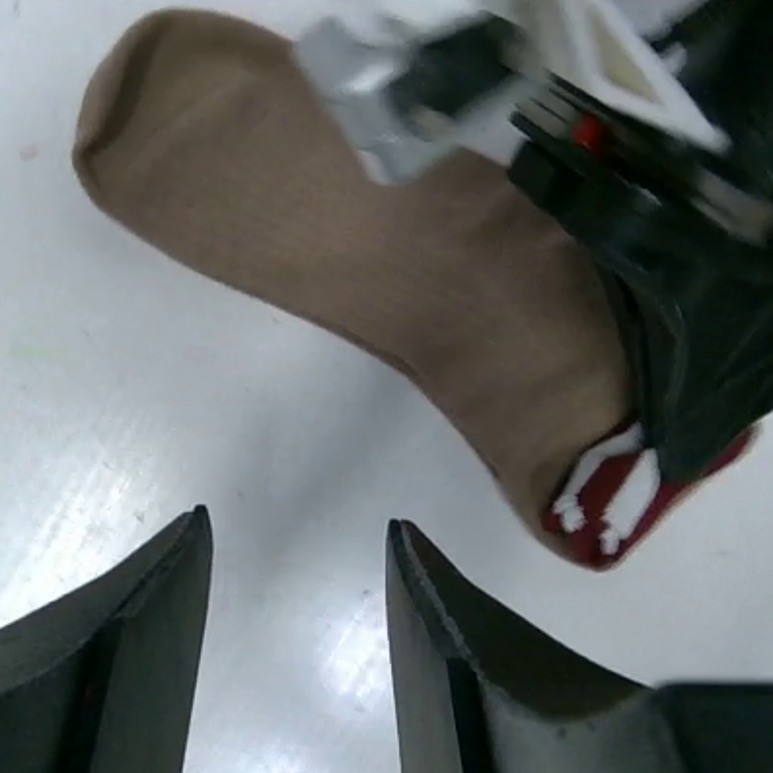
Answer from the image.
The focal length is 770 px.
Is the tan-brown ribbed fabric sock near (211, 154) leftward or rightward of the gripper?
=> That's left.
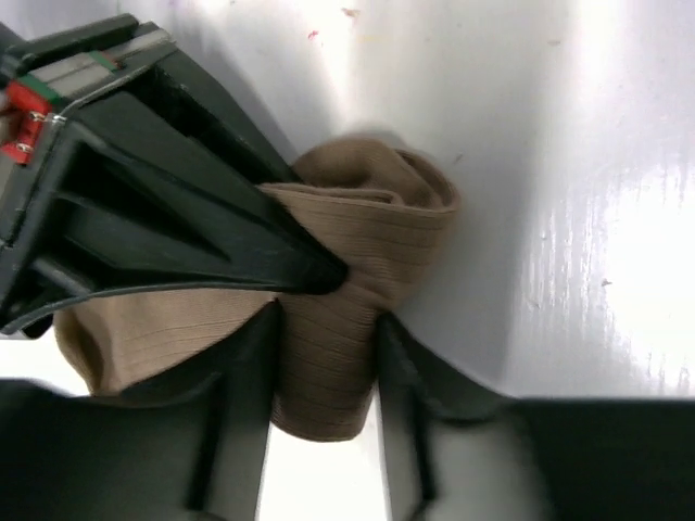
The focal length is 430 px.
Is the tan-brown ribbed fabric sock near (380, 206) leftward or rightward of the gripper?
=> That's right.
